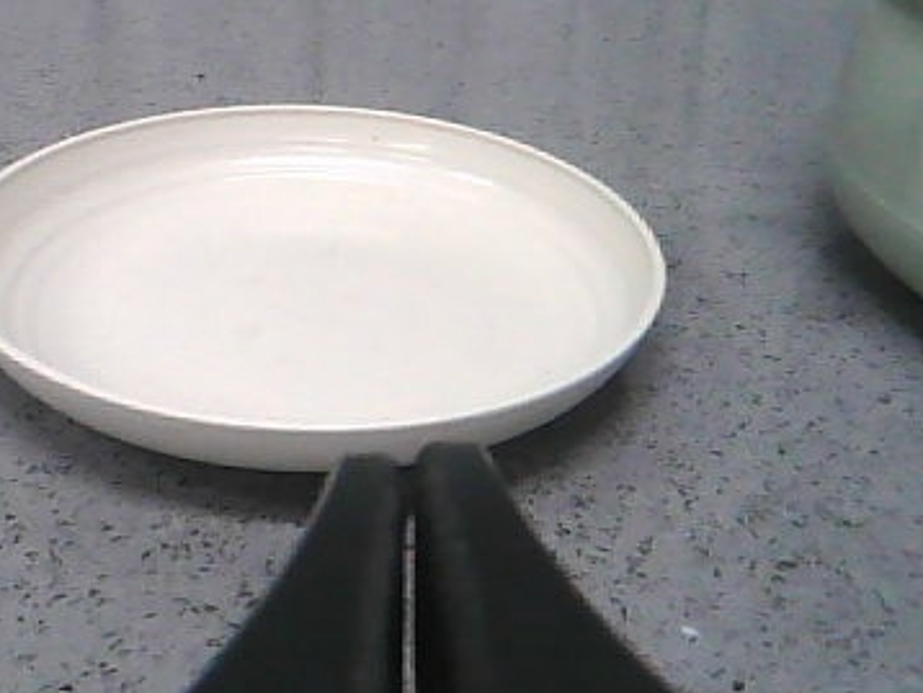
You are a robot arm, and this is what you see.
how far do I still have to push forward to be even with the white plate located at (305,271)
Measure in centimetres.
I'd say 24.8 centimetres.
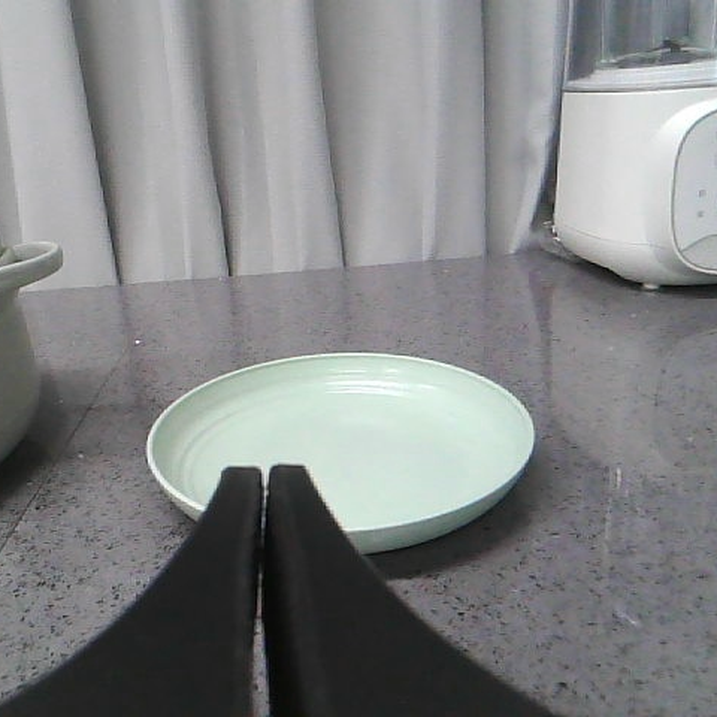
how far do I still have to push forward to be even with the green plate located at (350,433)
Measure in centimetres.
I'd say 27.3 centimetres.
